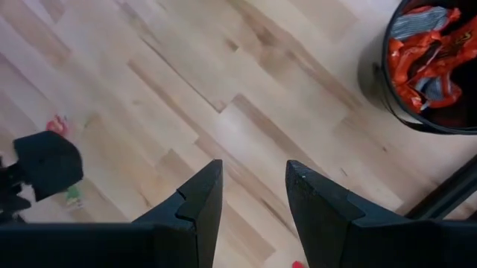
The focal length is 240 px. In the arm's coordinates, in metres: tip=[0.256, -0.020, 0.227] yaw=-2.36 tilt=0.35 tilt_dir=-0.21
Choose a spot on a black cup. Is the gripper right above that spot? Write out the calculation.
Black cup: pixel (437, 67)
Where the gripper would land: (277, 135)
Error right in the image ≈ 0.177 m
Error up in the image ≈ 0.082 m
Image right, in the arm's axes = (cos(yaw), sin(yaw)) = (cos(-2.36), sin(-2.36)) = (-0.710, -0.704)
Image up, in the arm's axes = (-sin(yaw), cos(yaw)) = (0.704, -0.710)
Move = error right × image right + error up × image up = 0.177 × (-0.710, -0.704) + 0.082 × (0.704, -0.710) = (-0.068, -0.183) m
Target = tip + move = (0.256, -0.020) + (-0.068, -0.183) = (0.188, -0.203) m
Length of the move = √((-0.068)² + (-0.183)²) = 0.195 m
Lined up (within 0.02 m)? 0.195 ≥ 0.02, so no
